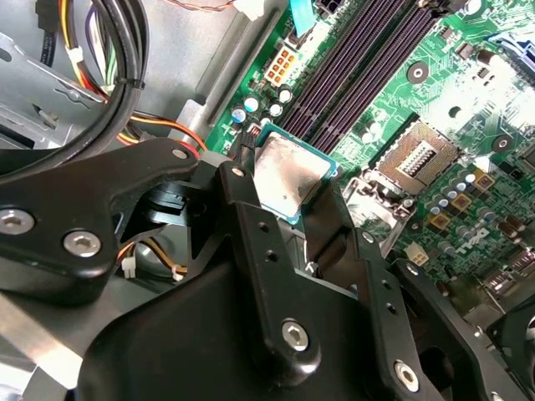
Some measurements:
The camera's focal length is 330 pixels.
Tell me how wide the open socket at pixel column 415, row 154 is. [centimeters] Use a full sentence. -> Width-wise, the open socket at pixel column 415, row 154 comes in at 4.0 cm.
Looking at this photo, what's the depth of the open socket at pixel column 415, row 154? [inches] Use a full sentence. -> The estimated depth of the open socket at pixel column 415, row 154 from the camera is 8.1 in.
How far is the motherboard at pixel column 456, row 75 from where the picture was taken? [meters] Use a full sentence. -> In this image, the depth of the motherboard at pixel column 456, row 75 is roughly 0.185 m.
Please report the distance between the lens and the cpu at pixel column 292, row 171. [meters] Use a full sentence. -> Seen from the camera, the cpu at pixel column 292, row 171 lies at a depth of 0.148 m.
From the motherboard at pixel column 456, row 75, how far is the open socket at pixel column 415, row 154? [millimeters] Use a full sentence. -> Going straight from the motherboard at pixel column 456, row 75 to the open socket at pixel column 415, row 154 covers 49 mm.
